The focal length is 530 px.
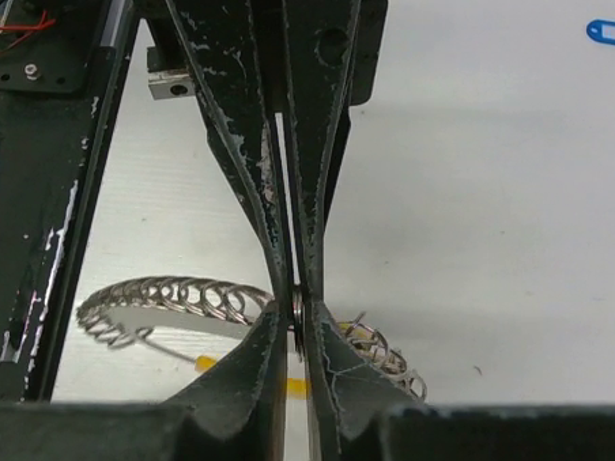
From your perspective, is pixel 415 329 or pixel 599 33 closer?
pixel 415 329

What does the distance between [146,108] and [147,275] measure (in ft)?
0.421

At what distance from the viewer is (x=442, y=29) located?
42.1 centimetres

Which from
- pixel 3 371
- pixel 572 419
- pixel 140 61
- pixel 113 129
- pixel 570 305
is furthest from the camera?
pixel 140 61

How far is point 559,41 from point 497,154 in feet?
0.406

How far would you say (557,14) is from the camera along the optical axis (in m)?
0.432

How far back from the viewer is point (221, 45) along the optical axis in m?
0.125

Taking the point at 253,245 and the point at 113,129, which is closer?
the point at 253,245

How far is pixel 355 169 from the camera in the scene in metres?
0.365

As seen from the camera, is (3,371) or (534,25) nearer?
(3,371)

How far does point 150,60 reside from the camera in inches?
7.22

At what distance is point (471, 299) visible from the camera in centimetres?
32.8

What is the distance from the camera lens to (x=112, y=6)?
1.369 feet

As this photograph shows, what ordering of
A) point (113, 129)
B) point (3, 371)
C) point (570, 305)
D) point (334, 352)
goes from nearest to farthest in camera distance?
1. point (334, 352)
2. point (3, 371)
3. point (570, 305)
4. point (113, 129)

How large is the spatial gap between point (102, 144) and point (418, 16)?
261 mm

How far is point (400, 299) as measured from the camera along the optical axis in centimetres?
32.6

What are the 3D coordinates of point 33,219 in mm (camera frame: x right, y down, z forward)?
(-177, -7, 339)

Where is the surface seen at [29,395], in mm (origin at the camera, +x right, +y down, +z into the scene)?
(-158, 93, 295)

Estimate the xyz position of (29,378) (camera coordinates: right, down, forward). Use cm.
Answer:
(-15.9, 8.5, 29.8)

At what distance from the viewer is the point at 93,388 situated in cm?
29.9

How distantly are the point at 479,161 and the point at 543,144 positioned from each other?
5.0 centimetres

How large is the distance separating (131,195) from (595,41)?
14.62 inches

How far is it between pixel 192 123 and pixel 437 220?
0.599 feet
